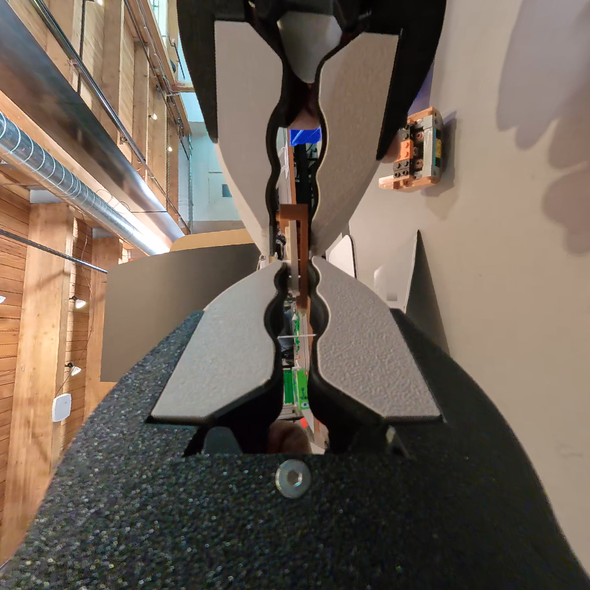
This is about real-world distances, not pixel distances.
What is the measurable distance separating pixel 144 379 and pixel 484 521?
74 millimetres

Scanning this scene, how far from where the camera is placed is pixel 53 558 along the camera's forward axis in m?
0.044

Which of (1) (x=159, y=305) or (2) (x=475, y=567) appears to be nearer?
(2) (x=475, y=567)

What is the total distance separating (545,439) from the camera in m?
0.185

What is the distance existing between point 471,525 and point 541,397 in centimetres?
19.3

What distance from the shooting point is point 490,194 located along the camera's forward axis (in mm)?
212

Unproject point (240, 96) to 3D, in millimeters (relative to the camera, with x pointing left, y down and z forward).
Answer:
(22, -78, 109)

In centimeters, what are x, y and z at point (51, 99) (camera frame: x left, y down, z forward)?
(203.6, -164.1, 233.1)

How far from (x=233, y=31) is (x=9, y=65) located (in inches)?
124.93

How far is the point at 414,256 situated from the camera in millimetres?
296

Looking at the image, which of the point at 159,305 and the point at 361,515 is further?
the point at 159,305

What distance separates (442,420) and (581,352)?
0.523 feet

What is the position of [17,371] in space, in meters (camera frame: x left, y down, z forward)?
(2.819, 0.759, 2.971)

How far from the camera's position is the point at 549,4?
16.0 centimetres

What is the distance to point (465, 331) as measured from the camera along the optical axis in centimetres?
25.0

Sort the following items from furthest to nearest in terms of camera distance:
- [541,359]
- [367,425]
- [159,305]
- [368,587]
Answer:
[159,305] → [541,359] → [367,425] → [368,587]

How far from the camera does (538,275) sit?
18.0 cm

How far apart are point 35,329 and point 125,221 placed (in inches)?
62.18

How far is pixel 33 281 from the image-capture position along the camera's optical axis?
308.2cm

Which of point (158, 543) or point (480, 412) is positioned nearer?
point (158, 543)

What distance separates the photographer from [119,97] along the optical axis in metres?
4.666

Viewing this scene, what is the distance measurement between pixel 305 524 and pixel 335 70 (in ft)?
0.432

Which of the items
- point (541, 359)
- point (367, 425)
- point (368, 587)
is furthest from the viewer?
point (541, 359)
